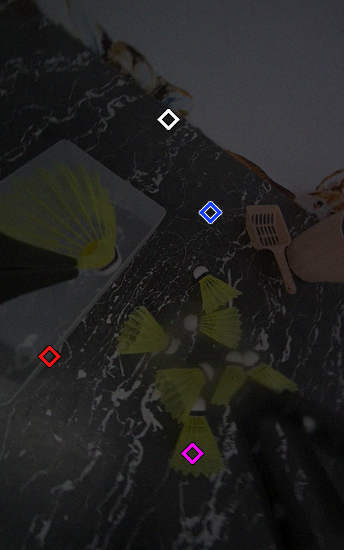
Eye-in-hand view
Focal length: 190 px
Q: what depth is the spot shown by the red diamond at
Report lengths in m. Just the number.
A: 0.249
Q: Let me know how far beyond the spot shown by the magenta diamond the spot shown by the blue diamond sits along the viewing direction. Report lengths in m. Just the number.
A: 0.151
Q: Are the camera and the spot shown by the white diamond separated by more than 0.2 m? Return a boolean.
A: True
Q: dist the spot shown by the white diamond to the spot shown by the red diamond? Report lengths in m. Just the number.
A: 0.493
